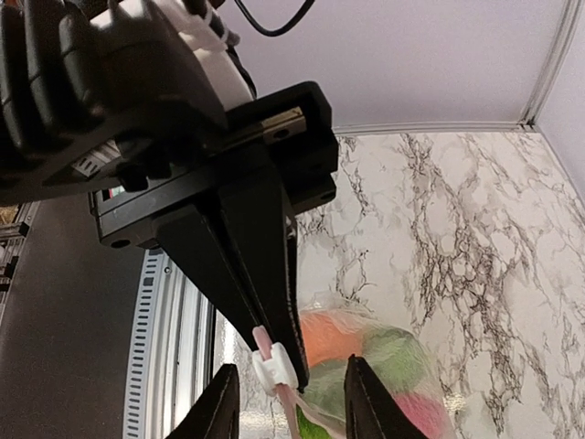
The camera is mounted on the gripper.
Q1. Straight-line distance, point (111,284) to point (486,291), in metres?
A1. 0.601 metres

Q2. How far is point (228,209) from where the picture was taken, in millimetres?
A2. 99 millimetres

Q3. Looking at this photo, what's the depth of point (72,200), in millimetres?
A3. 602 millimetres

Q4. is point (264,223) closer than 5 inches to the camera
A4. Yes

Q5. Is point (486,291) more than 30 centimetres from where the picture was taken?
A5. Yes

